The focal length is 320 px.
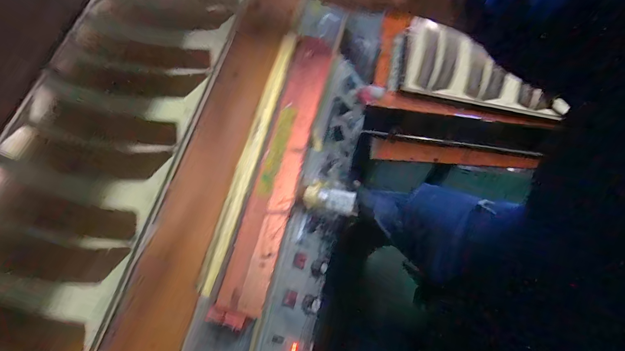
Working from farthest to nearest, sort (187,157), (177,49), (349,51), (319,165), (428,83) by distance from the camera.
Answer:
(428,83) → (349,51) → (319,165) → (177,49) → (187,157)

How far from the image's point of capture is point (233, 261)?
35.6 centimetres

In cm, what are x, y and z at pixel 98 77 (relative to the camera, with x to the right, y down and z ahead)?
(-30.5, -14.0, 45.8)

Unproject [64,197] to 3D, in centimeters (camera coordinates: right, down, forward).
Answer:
(-29.6, 2.6, 38.4)

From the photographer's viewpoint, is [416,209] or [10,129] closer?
[10,129]

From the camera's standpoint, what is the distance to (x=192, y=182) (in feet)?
1.31

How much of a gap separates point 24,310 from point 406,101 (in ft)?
2.65

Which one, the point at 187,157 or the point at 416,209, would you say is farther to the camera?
the point at 416,209

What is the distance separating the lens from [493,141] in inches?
39.65

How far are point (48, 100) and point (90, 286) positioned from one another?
0.27 metres

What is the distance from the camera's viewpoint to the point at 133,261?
35.4 cm

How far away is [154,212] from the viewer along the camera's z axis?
0.38 metres

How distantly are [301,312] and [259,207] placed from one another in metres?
0.22

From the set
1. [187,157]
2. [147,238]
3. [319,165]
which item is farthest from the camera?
[319,165]

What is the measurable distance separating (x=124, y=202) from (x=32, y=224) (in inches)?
4.22

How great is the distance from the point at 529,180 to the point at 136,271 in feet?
3.59

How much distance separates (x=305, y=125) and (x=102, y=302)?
12.13 inches

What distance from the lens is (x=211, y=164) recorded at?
1.364ft

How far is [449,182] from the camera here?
1.08 meters

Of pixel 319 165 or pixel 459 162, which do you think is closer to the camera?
pixel 319 165

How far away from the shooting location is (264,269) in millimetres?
361

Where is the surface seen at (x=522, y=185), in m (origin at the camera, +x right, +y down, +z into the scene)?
(0.665, 0.032, 1.017)

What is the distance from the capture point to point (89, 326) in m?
0.33
